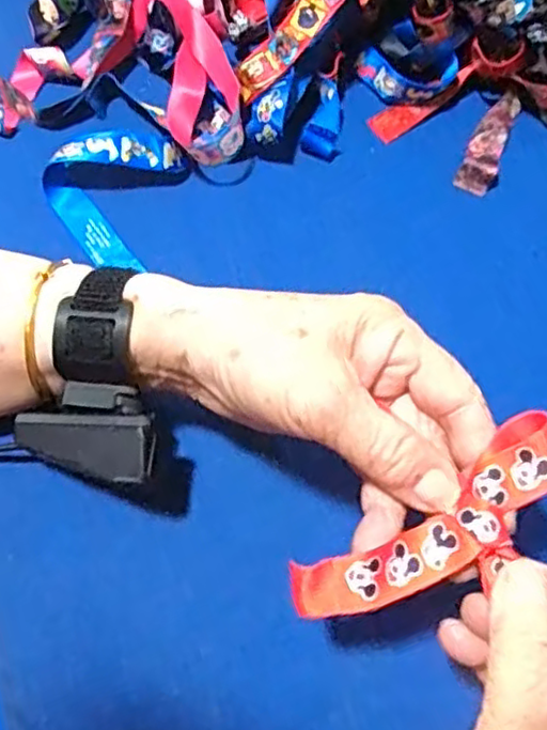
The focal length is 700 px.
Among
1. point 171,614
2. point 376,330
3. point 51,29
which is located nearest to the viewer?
point 376,330

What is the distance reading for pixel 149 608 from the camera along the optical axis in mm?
336

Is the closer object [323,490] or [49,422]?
[49,422]

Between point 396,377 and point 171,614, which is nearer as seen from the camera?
point 396,377

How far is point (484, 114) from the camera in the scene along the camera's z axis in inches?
17.37

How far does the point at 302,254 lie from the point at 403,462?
0.602ft

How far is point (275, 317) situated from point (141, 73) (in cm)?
23.5

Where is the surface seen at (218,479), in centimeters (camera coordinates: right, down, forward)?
(-3.0, 5.4, 35.6)

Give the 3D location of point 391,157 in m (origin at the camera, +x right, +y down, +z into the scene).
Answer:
(0.071, -0.131, 0.432)

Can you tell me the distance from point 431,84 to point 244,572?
1.014ft

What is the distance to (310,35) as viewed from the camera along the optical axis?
39.4cm

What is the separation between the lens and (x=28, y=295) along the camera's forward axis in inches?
12.06

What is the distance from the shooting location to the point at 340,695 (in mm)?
337

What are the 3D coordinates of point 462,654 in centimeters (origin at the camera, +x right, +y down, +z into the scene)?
(6.8, 10.5, 28.9)

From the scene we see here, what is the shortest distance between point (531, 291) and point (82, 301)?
26.3cm

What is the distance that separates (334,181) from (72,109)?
17.0 cm

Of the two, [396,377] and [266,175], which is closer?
[396,377]

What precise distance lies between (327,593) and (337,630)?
77 millimetres

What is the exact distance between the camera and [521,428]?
281 mm

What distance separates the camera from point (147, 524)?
0.347 m

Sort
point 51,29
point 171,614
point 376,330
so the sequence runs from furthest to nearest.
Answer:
point 51,29 > point 171,614 > point 376,330

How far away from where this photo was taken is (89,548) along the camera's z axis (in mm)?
340

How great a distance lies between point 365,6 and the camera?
43.2 centimetres
